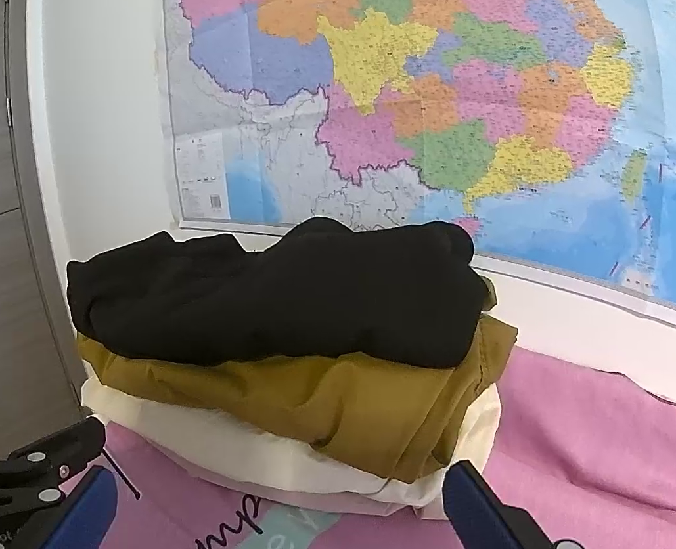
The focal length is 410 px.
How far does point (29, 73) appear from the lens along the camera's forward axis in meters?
0.82

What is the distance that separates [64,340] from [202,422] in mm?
1107

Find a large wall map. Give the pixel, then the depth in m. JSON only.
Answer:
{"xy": [472, 85], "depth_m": 0.334}

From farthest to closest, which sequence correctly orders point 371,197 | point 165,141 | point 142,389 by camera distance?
point 165,141, point 371,197, point 142,389

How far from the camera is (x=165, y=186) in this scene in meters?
0.64

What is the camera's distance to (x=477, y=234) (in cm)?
37.2

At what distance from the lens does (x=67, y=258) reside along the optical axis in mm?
1011

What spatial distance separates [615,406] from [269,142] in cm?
48.2

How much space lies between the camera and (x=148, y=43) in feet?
1.85

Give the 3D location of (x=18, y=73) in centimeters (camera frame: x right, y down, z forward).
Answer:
(-86.9, -65.5, 80.4)

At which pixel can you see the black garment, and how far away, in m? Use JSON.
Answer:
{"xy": [275, 295], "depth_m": 0.258}

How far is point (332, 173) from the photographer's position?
1.476ft

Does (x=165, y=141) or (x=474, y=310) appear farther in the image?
(x=165, y=141)

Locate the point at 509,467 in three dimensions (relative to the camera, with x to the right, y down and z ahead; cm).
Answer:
(14.8, 14.9, 28.7)

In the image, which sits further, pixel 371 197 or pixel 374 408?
pixel 371 197

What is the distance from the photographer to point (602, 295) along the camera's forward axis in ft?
1.01

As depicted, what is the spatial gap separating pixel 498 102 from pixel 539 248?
135mm

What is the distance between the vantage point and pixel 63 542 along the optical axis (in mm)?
58

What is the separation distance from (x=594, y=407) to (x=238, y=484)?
1.085 feet
